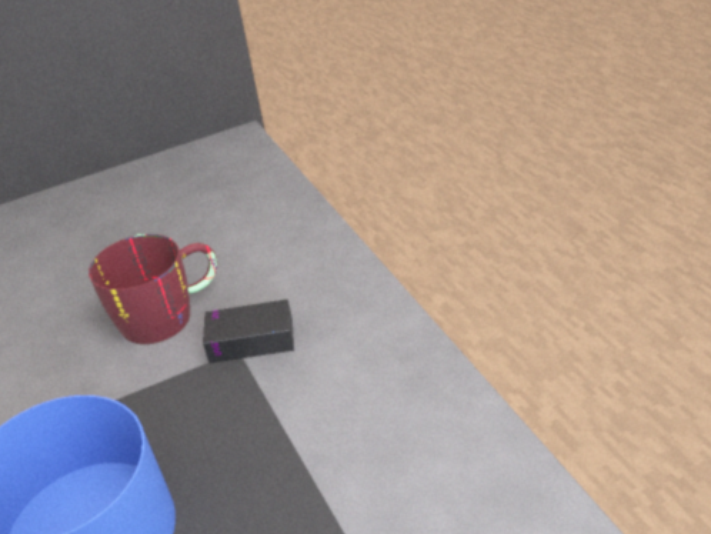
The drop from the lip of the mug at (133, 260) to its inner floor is 0.079m.
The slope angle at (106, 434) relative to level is 90°.
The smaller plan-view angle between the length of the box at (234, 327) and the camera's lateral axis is 6°.
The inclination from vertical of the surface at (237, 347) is 0°.
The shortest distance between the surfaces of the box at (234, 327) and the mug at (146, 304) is 0.027m.
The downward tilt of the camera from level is 36°.
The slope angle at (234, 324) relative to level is 0°.
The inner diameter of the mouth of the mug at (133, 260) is 0.093m.
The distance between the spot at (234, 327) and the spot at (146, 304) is 0.092m.
